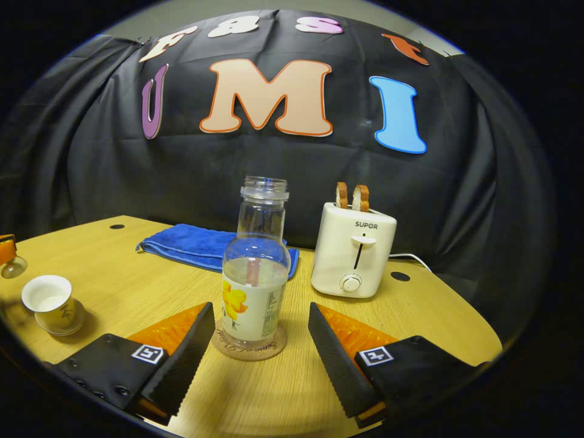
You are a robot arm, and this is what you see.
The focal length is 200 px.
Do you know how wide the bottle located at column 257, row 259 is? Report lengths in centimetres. 4.7
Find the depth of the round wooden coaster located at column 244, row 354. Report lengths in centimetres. 14.1
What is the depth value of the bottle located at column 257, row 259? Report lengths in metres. 0.127
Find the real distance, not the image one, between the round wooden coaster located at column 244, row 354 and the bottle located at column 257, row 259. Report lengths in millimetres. 112
